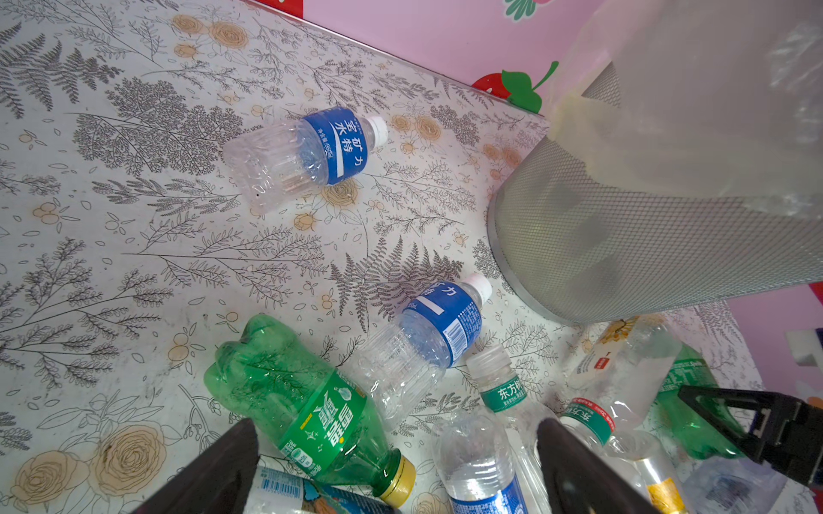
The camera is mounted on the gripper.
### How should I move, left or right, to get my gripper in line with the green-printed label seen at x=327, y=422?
Left.

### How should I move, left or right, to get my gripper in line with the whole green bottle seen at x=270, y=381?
Left.

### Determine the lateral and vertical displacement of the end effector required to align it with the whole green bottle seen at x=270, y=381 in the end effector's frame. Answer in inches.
Left 3.3 inches / down 2.2 inches.

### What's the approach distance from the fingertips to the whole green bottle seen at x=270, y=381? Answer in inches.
~3.1 inches.

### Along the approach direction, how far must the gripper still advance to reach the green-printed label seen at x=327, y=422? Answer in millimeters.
~66 millimeters.

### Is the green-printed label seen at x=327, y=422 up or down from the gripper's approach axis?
Down.

